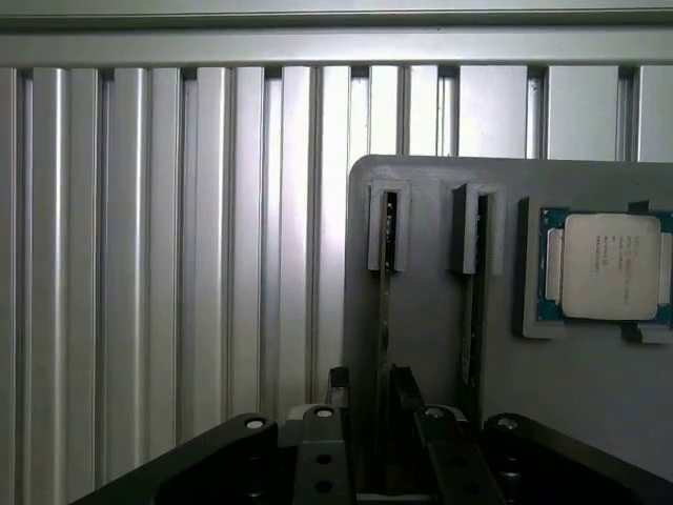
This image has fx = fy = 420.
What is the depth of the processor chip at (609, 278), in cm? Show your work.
Actual size ~ 4.2 cm
Edge pixels: (608, 319), (613, 213)
Size in the image = sqrt((613 - 608)**2 + (319 - 213)**2) = 106 px
Depth = focal length * actual size / size in the image = 420 * 4.2 / 106 = 16.6 cm
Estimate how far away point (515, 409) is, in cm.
17.9
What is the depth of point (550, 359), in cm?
17.7
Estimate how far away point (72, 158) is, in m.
0.197
